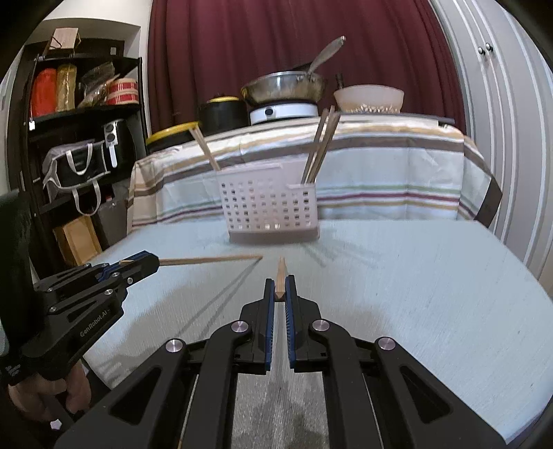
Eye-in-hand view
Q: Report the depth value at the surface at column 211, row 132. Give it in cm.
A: 74.1
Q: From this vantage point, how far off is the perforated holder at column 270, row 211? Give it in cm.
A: 37.7
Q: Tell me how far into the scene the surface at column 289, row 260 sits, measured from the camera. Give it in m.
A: 0.330
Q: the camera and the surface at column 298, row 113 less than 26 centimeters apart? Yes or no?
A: No
